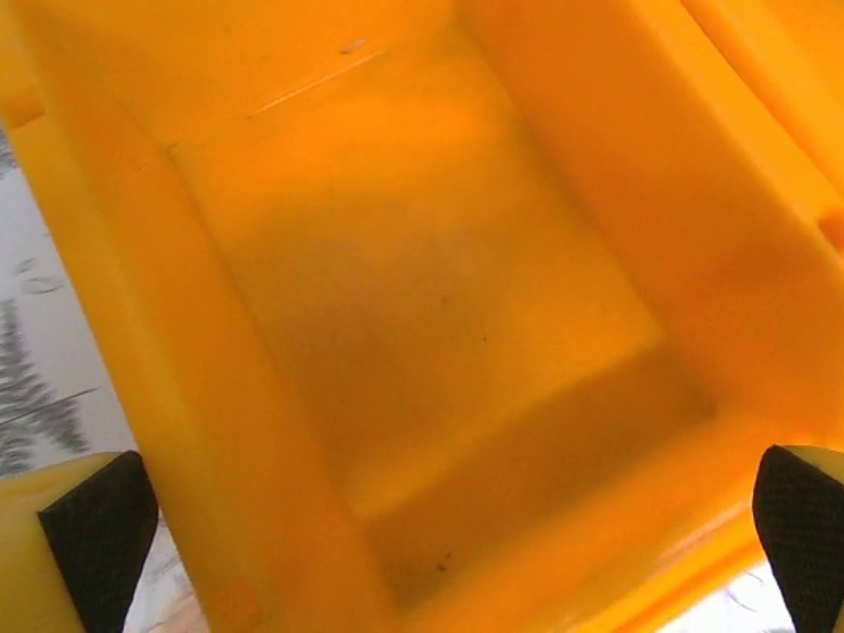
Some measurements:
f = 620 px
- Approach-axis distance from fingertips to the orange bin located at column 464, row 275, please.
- 8.9 centimetres
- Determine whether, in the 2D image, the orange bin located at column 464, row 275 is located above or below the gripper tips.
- above
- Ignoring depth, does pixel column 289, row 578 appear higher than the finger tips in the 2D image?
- no
